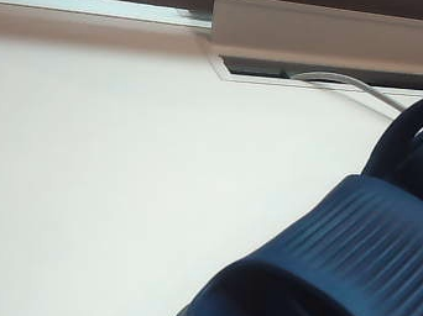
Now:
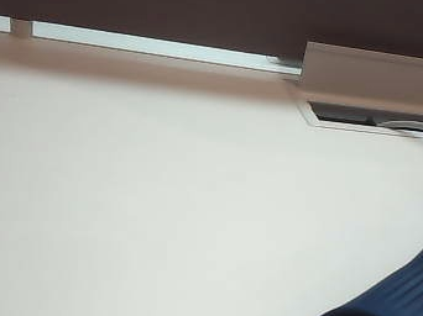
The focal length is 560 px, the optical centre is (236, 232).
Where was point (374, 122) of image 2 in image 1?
[286, 75]
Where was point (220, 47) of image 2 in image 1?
[125, 0]
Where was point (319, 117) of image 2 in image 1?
[232, 72]
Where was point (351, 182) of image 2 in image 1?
[263, 135]
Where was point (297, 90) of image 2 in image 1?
[209, 44]
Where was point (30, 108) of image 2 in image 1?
out of view
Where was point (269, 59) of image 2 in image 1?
[179, 12]
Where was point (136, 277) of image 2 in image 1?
[30, 244]
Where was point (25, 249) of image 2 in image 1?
out of view
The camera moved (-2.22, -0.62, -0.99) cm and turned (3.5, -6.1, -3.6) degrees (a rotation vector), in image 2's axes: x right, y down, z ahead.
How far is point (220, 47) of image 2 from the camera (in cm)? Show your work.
Match in image 1: (125, 0)
Lens distortion: small
Corrected for the turn = (125, 0) rotated by (-3.5, 6.1, 3.6) degrees = (201, 38)
Parallax in x = 201 − 220 = -19 px
Pixels from centre = 201 − 236 = -35 px
Depth = (focal length × move right − pixels from centre × move ahead) / parallax = (560 × (-2.22) − (-35) × (-0.99)) / (-19) = (-1243.2 − 34.65) / (-19) = -1277.85 / (-19) = 67.3 cm
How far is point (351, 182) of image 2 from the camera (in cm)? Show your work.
Match in image 1: (263, 135)
Lens distortion: small
Corrected for the turn = (263, 135) rotated by (-3.5, 6.1, 3.6) degrees = (328, 173)
Parallax in x = 328 − 351 = -23 px
Pixels from centre = 328 − 236 = 92 px
Depth = (focal length × move right − pixels from centre × move ahead) / parallax = (560 × (-2.22) − 92 × (-0.99)) / (-23) = (-1243.2 − (-91.08)) / (-23) = -1152.12 / (-23) = 50.1 cm
